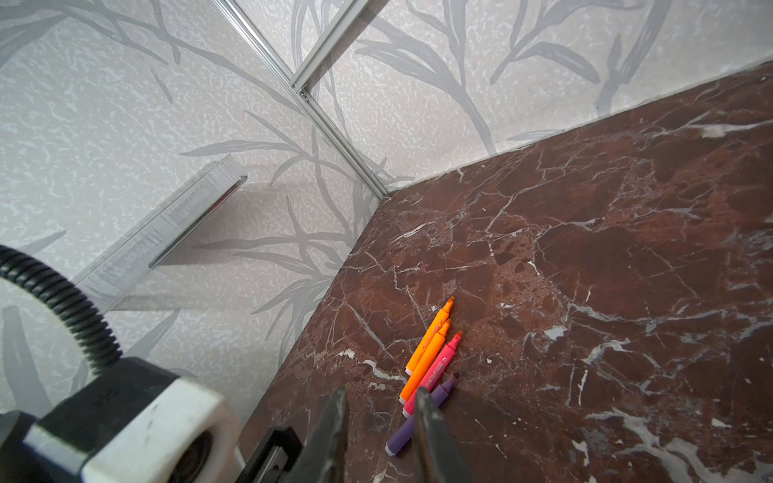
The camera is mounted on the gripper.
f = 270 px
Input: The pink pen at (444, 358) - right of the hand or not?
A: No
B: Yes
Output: B: Yes
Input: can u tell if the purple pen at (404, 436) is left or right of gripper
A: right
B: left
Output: A: right
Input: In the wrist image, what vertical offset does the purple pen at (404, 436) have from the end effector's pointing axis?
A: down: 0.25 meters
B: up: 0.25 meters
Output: A: down: 0.25 meters
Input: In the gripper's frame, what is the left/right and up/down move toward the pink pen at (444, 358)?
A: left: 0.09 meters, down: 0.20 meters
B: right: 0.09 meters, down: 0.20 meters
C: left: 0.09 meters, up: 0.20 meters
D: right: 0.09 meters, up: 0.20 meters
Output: B: right: 0.09 meters, down: 0.20 meters
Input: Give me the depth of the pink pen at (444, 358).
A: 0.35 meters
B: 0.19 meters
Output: A: 0.35 meters
